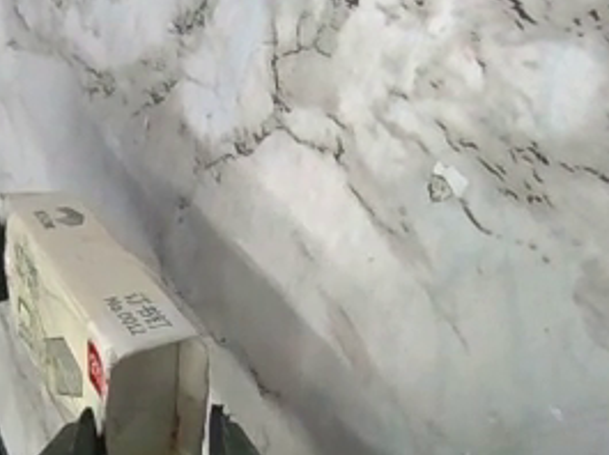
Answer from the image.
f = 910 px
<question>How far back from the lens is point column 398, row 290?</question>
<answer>138 millimetres</answer>
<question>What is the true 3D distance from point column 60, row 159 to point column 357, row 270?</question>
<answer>147 millimetres</answer>
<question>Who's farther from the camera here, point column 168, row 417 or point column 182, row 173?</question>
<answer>point column 182, row 173</answer>
